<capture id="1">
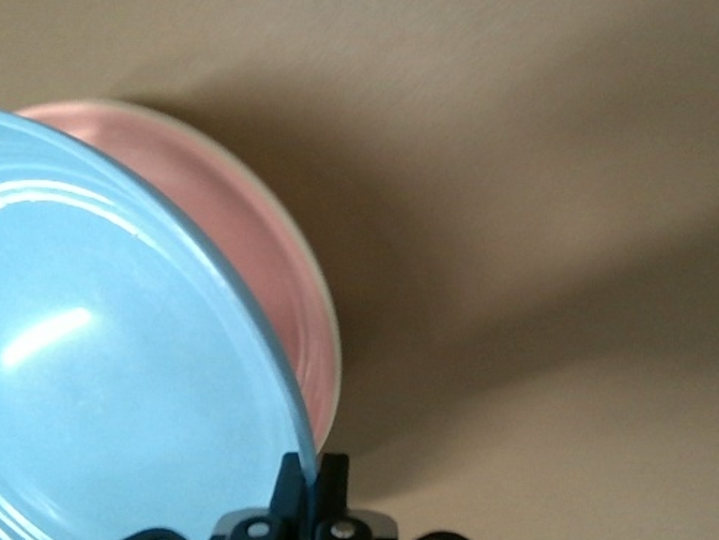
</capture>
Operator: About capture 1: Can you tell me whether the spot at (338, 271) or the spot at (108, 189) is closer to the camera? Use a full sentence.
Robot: Of the spot at (338, 271) and the spot at (108, 189), the lower depth value goes to the spot at (108, 189).
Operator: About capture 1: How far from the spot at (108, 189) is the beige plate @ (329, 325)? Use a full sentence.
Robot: The estimated distance from the spot at (108, 189) to the beige plate @ (329, 325) is 4.3 in.
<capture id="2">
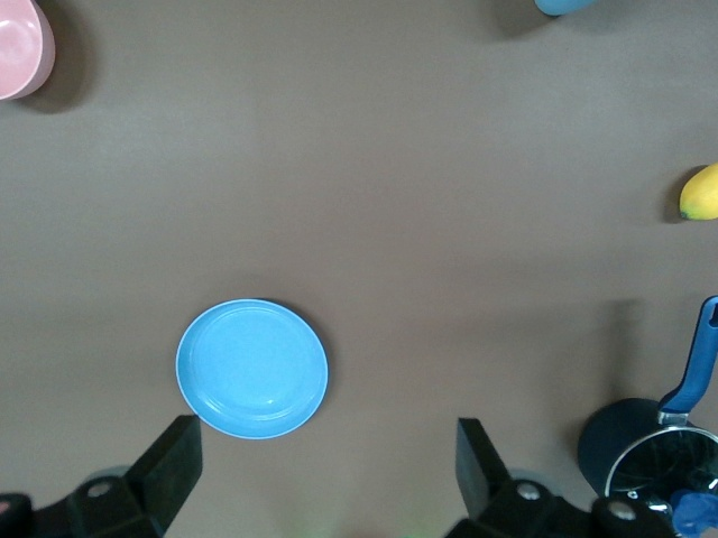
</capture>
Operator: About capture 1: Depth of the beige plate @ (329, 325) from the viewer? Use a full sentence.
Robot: The beige plate @ (329, 325) lies at roughly 9.3 in from the camera.
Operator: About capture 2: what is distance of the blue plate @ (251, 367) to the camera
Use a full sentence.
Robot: Looking through the camera, the blue plate @ (251, 367) is about 23.0 in away.
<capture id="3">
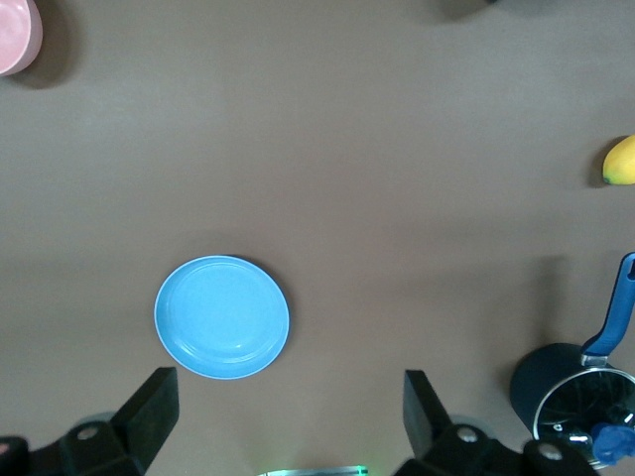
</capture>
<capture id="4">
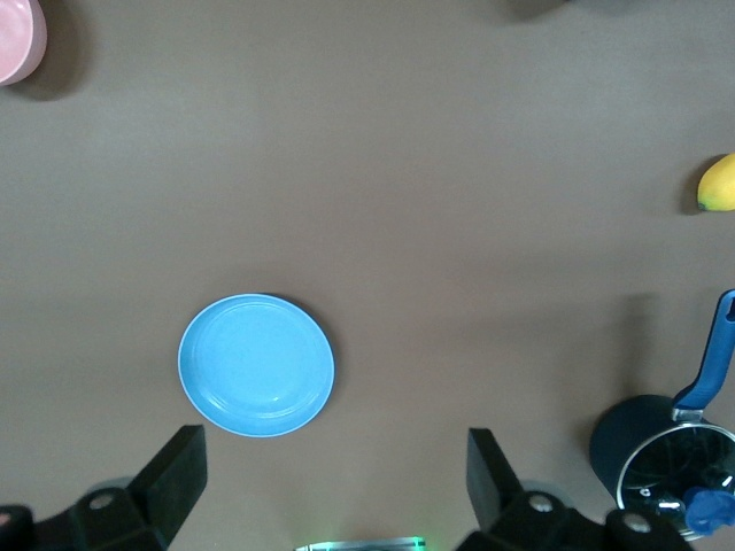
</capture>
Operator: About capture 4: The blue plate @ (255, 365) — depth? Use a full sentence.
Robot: The range from the camera to the blue plate @ (255, 365) is 23.0 in.
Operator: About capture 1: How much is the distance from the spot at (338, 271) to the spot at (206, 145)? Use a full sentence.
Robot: The distance from the spot at (338, 271) to the spot at (206, 145) is 2.9 in.
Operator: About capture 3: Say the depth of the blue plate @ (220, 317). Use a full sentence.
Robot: The distance from the camera to the blue plate @ (220, 317) is 23.0 in.
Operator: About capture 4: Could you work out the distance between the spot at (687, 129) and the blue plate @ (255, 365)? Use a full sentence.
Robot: The distance from the spot at (687, 129) to the blue plate @ (255, 365) is 24.0 in.
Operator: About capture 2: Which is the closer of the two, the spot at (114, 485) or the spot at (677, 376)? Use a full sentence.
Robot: Of the spot at (114, 485) and the spot at (677, 376), the one in front from the camera's view is the spot at (114, 485).
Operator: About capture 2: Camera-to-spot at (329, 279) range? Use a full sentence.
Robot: From the lens, the spot at (329, 279) is about 22.3 in away.
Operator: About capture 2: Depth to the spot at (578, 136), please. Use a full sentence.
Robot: Relative to the camera, the spot at (578, 136) sits at a depth of 20.9 in.
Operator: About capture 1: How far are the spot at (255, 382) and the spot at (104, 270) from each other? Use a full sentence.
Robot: The spot at (104, 270) lies at a distance from the spot at (255, 382) of about 2.3 in.
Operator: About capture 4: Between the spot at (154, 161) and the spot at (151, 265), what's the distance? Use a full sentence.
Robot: The real-world distance between the spot at (154, 161) and the spot at (151, 265) is approximately 5.1 in.
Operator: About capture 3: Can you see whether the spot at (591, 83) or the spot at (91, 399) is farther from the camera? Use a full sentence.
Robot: Comparing how far the spot at (591, 83) and the spot at (91, 399) are from the camera, the farther is the spot at (91, 399).
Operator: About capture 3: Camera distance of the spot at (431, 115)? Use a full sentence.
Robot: Seen from the camera, the spot at (431, 115) lies at a depth of 20.7 in.
